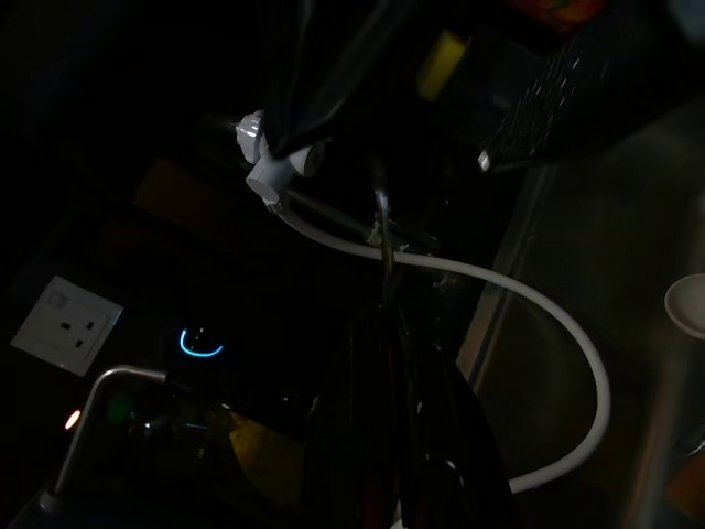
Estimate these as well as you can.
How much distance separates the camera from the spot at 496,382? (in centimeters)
Roughly 43.1 centimeters from the viewpoint.
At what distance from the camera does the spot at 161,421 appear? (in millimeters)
Roughly 426 millimeters from the viewpoint.
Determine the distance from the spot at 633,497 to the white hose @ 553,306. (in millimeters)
Looks like 186 millimeters.
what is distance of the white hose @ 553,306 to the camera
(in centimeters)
About 43.7 centimeters from the camera.
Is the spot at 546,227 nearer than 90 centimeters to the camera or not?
yes
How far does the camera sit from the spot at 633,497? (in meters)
That's 0.399 meters.
